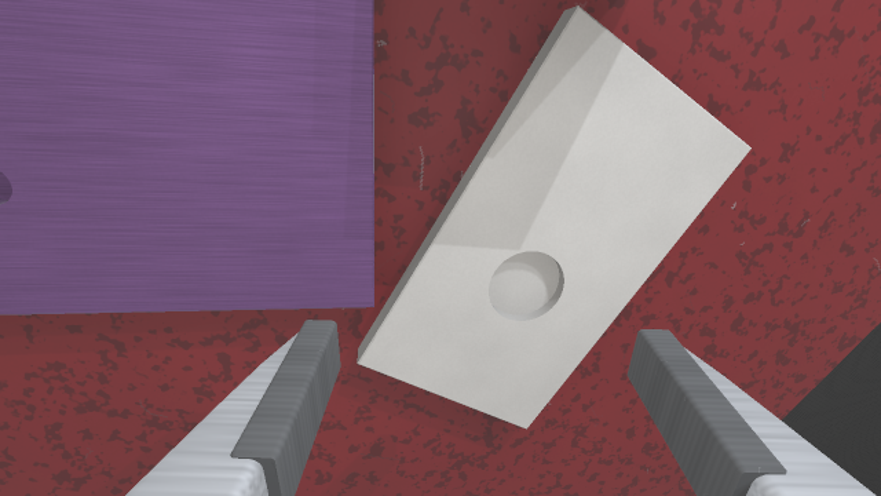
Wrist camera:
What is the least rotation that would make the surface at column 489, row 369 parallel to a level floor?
0 degrees
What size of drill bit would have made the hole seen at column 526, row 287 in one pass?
1.0 inches
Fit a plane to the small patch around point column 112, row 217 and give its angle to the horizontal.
0 degrees
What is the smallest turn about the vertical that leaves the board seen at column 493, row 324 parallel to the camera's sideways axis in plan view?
59 degrees
